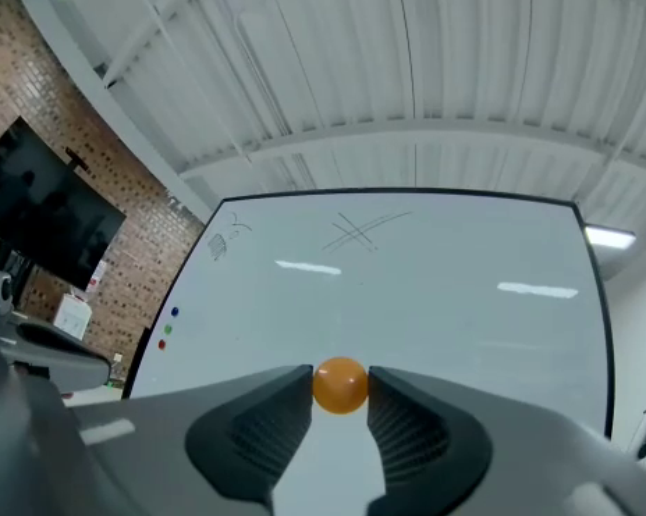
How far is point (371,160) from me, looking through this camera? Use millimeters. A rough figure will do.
1802mm
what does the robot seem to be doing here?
holding a ball near a whiteboard
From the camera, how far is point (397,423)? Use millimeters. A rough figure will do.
66mm
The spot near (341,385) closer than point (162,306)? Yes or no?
Yes
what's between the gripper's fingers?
a small orange ball
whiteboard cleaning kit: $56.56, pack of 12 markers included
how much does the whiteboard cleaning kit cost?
the whiteboard cleaning kit costs $56.56.
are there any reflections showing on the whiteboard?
yes, there are bright streaks of light reflecting off its surface.
